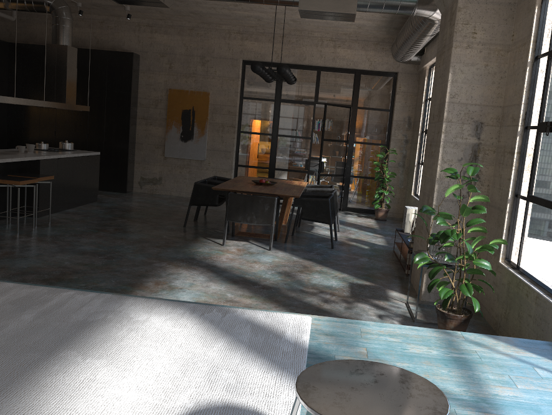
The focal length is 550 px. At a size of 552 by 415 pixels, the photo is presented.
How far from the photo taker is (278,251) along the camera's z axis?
772 centimetres

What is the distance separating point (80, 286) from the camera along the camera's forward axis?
17.7ft

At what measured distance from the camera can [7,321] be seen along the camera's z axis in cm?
317

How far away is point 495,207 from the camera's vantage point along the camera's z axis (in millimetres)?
5452

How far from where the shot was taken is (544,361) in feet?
10.6

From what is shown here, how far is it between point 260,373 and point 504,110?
401 centimetres

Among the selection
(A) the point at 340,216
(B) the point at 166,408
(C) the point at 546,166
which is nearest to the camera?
(B) the point at 166,408

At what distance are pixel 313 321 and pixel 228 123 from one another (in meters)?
9.06

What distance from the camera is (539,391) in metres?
2.82

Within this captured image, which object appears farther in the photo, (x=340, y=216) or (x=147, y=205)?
(x=340, y=216)

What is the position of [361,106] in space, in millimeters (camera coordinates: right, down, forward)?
(1870, -2219, 12095)

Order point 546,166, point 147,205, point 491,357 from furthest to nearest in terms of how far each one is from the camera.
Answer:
point 147,205 > point 546,166 > point 491,357

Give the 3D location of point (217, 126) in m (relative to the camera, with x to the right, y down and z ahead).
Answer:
(-1.28, -1.79, 12.24)

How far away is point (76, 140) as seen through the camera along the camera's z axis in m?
12.2

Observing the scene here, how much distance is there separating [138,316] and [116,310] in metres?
0.18

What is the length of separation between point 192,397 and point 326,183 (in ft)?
32.0

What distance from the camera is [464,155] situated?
5.65 m

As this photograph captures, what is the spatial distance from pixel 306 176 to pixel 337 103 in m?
1.74

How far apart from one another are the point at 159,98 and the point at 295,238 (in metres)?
5.39

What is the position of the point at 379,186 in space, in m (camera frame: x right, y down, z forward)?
(2.18, -0.44, 11.53)

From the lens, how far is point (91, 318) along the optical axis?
3331 millimetres

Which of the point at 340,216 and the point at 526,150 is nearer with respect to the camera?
the point at 526,150

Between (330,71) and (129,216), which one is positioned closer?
(129,216)
